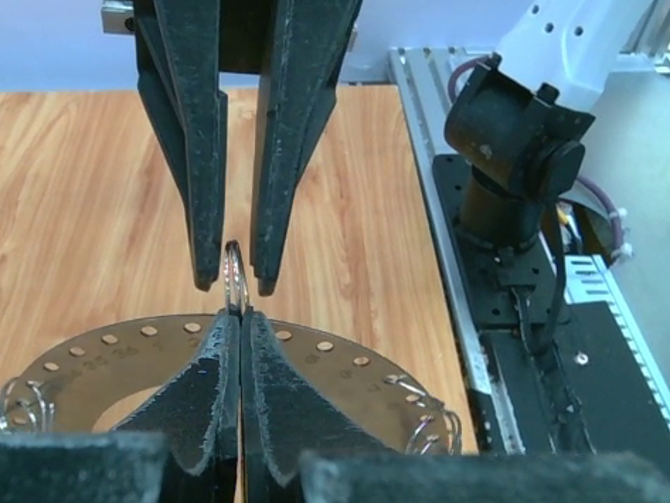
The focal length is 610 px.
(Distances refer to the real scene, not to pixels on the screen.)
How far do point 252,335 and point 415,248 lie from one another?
41.8 cm

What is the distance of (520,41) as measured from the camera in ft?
1.38

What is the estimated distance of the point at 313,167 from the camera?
1.956ft

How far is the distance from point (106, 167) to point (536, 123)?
1.274 feet

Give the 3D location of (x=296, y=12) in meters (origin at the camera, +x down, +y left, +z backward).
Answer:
(-0.054, 0.009, -0.137)

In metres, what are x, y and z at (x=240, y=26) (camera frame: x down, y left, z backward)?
(-0.062, 0.026, -0.166)

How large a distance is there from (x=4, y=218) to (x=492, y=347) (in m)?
0.43

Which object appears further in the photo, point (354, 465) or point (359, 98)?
point (359, 98)

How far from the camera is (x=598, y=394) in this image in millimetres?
442

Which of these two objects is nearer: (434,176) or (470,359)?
(470,359)

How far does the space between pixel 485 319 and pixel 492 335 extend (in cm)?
1.2

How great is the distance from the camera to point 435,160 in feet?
1.95

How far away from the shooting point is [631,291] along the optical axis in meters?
0.51

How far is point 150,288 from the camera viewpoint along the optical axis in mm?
482

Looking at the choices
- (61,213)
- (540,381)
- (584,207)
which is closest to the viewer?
(540,381)

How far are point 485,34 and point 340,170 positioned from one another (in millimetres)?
297

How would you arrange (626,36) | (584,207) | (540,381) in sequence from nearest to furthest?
(626,36)
(540,381)
(584,207)

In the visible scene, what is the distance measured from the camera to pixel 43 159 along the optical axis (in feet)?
1.92

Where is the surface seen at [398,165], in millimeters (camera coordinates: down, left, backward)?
(-83, -59, -606)

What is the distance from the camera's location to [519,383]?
1.467 ft

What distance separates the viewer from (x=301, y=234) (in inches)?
21.03

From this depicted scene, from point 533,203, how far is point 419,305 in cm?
11.4
